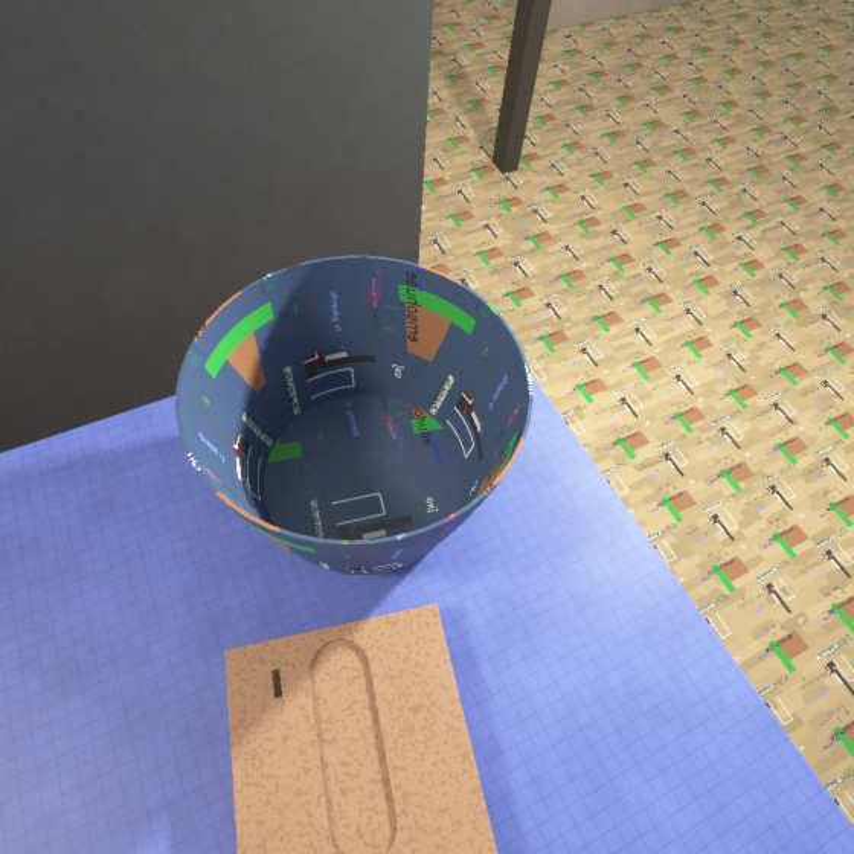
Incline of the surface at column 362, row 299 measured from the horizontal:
79°
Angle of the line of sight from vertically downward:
32°
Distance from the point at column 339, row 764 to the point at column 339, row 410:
29.0 centimetres
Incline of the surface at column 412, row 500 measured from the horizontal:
0°
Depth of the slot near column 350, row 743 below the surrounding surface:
0.3 centimetres
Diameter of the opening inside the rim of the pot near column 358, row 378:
23.3 centimetres
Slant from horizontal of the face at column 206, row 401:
79°
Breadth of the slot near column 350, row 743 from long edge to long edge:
4.2 centimetres
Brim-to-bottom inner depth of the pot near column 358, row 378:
14.1 centimetres
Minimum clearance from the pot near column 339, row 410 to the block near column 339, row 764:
3.2 centimetres
